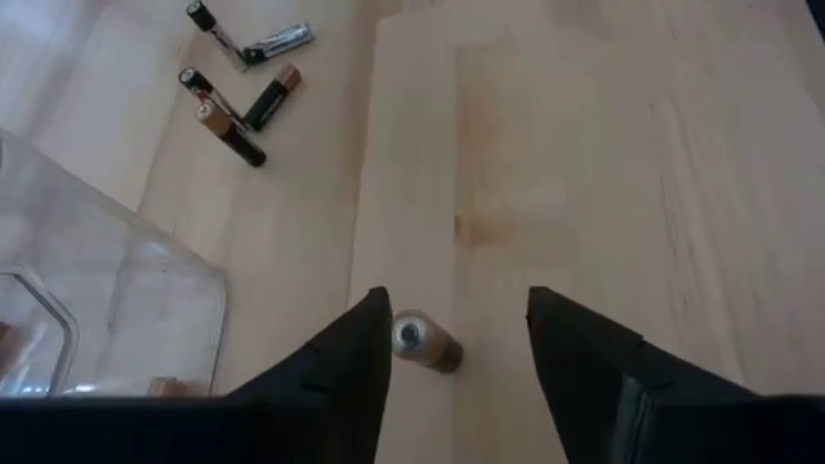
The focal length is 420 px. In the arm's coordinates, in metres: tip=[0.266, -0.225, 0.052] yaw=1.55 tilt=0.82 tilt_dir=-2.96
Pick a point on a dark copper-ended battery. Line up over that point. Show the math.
Dark copper-ended battery: at (423, 342)
Spot straight below the gripper: (472, 347)
Error right in the picture ≈ -0.009 m
Error up in the picture ≈ -0.007 m
Picture right, in the arm's axes = (cos(yaw), sin(yaw)) = (cos(1.55), sin(1.55)) = (0.021, 1.000)
Picture up, in the arm's axes = (-sin(yaw), cos(yaw)) = (-1.000, 0.021)
Move = error right · picture right + error up · picture up = -0.009 · (0.021, 1.000) + (-0.007) · (-1.000, 0.021) = (0.007, -0.009) m
Target = tip + move = (0.266, -0.225) + (0.007, -0.009) = (0.273, -0.234) m
Distance to move = √(0.007² + (-0.009)²) = 0.011 m
Lined up before the move (within 0.02 m)? 0.011 < 0.02, so yes
